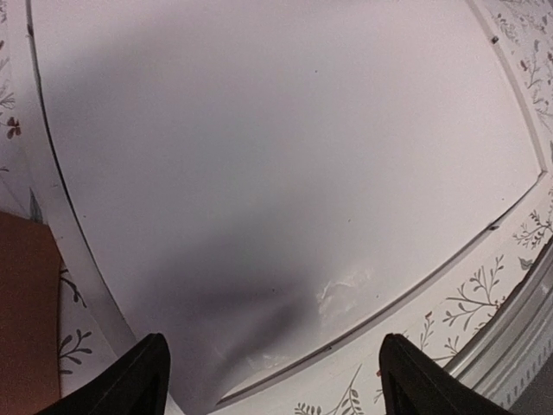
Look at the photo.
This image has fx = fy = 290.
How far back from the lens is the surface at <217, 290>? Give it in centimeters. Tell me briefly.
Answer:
The surface at <217, 290> has a depth from the camera of 12.9 cm.
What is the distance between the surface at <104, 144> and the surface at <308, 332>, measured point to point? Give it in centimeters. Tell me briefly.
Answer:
The surface at <104, 144> and the surface at <308, 332> sit about 13.4 cm from each other.
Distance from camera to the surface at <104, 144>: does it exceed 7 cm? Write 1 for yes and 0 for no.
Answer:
1
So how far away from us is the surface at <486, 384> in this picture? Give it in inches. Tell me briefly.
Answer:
Looking through the camera, the surface at <486, 384> is about 6.7 in away.
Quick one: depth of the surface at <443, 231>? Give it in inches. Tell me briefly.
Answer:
The surface at <443, 231> is at a depth of 6.0 in.
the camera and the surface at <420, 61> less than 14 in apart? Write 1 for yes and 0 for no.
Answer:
1
